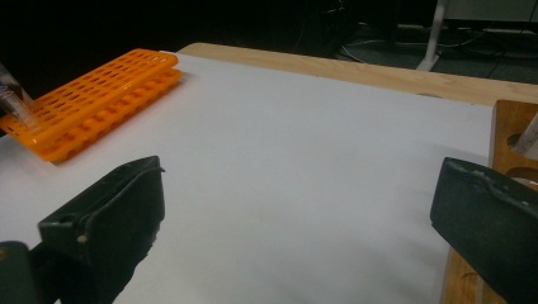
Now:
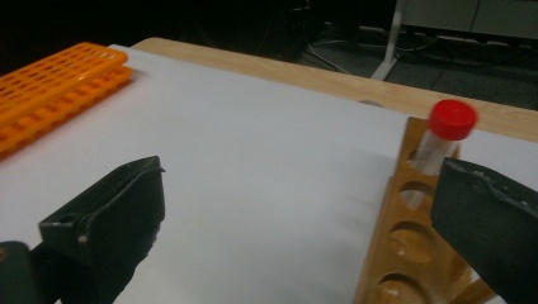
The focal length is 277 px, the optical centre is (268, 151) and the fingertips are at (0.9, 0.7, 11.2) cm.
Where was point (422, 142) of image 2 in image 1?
[530, 124]
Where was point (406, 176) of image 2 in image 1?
[509, 162]
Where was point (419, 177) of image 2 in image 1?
[526, 163]
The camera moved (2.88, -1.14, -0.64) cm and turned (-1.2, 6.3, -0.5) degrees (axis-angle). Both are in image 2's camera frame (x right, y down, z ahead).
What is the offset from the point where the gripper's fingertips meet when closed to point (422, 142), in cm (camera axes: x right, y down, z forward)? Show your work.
In image 1: (530, 124)
Lens distortion: small
With the camera's turn undone = (530, 124) rotated by (1.2, -6.3, 0.5) degrees = (478, 123)
Shift in x = 478 - 422 = 56 px
Pixels from centre = 478 - 268 = 210 px
Depth = (focal length * move right - pixels from centre * move ahead) / shift = (277 * 2.88 - 210 * (-0.64)) / 56 = (797.76 - (-134.4)) / 56 = 932.16 / 56 = 16.6 cm
Right of the camera = (x - centre x) * depth / focal length = (422 - 268) * 16.6 / 277 = 9.2 cm
Down from the camera = (y - centre y) * depth / focal length = (142 - 151) * 16.6 / 277 = -0.5 cm
Offset = (right, down, depth) - fingertips = (9.2, -0.5, 16.6) - (0.9, 0.7, 11.2) = (8.3, -1.2, 5.4) cm
Between the fingers? no
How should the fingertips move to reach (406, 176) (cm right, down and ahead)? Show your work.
In image 1: (509, 162)
Lens distortion: small
With the camera's turn undone = (509, 162) rotated by (1.2, -6.3, 0.5) degrees = (460, 157)
Shift in x = 460 - 406 = 54 px
Pixels from centre = 460 - 268 = 192 px
Depth = (focal length * move right - pixels from centre * move ahead) / shift = (277 * 2.88 - 192 * (-0.64)) / 54 = (797.76 - (-122.88)) / 54 = 920.64 / 54 = 17.0 cm
Right of the camera = (x - centre x) * depth / focal length = (406 - 268) * 17.0 / 277 = 8.5 cm
Down from the camera = (y - centre y) * depth / focal length = (176 - 151) * 17.0 / 277 = 1.5 cm
Offset = (right, down, depth) - fingertips = (8.5, 1.5, 17.0) - (0.9, 0.7, 11.2) = (7.6, 0.8, 5.8) cm
Between the fingers? no
